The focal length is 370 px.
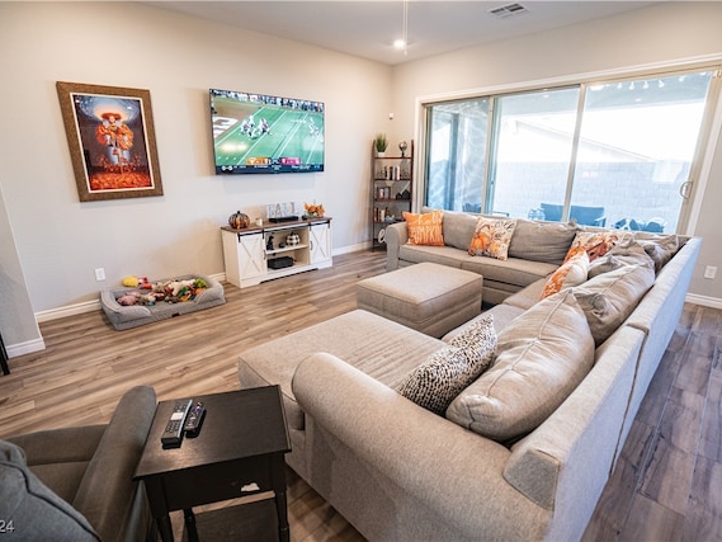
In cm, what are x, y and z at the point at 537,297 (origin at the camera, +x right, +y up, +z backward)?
(121, -18, -259)

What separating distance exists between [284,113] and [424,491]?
4361 millimetres

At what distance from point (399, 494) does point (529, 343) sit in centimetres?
63

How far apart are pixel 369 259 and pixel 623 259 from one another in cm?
353

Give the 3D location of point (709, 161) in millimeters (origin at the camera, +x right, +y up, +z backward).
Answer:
(3151, 989, -3444)

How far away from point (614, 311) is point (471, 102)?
438 centimetres

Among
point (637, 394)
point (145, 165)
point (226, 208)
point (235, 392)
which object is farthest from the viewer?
point (226, 208)

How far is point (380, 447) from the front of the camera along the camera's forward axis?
1.00 metres

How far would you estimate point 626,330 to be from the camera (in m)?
1.28

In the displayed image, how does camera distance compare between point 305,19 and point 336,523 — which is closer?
point 336,523

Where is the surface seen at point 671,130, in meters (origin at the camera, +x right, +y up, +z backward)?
(3.00, 1.36, -3.66)

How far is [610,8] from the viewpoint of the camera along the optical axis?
3.56 metres

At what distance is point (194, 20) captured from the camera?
3.57m

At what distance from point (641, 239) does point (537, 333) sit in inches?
92.3

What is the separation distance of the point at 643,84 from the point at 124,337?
17.6ft

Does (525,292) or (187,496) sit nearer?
(187,496)

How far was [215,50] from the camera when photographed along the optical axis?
3768mm

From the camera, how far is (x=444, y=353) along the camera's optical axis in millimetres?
1221

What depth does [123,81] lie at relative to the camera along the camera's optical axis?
10.7 feet

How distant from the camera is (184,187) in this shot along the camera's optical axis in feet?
12.5

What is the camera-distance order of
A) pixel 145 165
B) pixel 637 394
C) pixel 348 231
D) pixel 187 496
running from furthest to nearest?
pixel 348 231
pixel 145 165
pixel 637 394
pixel 187 496

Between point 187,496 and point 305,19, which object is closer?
point 187,496

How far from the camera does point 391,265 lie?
13.9ft
